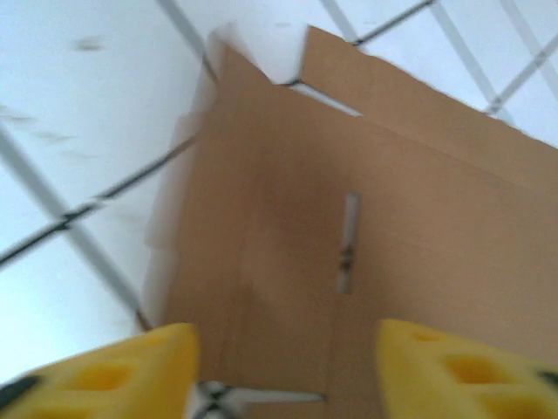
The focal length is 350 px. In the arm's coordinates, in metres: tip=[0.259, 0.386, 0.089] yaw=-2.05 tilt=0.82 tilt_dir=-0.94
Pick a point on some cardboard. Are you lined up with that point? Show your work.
Cardboard: pixel (458, 237)
Where the gripper would land if it went straight down: (217, 325)
Error right in the picture ≈ 0.167 m
Error up in the picture ≈ 0.051 m
Picture right, in the arm's axes = (cos(yaw), sin(yaw)) = (cos(-2.05), sin(-2.05)) = (-0.461, -0.887)
Picture up, in the arm's axes = (-sin(yaw), cos(yaw)) = (0.887, -0.461)
Move = error right × picture right + error up × picture up = 0.167 × (-0.461, -0.887) + 0.051 × (0.887, -0.461) = (-0.032, -0.172) m
Goal = tip + move = (0.259, 0.386) + (-0.032, -0.172) = (0.227, 0.214) m
Distance to move = √((-0.032)² + (-0.172)²) = 0.175 m
Lined up (within 0.02 m)? 0.175 ≥ 0.02, so no
